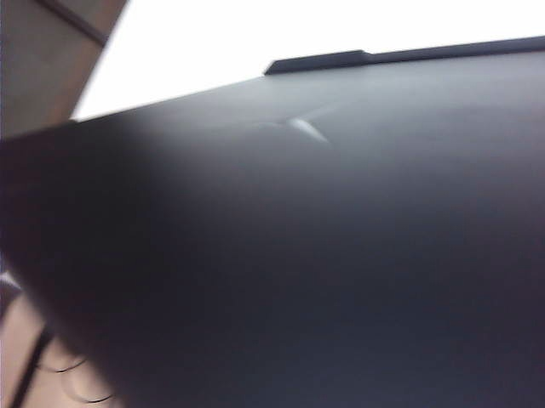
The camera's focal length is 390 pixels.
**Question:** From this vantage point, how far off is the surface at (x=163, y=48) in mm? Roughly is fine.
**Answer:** around 566 mm

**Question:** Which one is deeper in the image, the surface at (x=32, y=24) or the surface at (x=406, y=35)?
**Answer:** the surface at (x=32, y=24)

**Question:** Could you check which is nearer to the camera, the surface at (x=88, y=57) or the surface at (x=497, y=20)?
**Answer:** the surface at (x=497, y=20)

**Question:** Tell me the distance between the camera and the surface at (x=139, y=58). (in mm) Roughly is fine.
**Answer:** around 610 mm

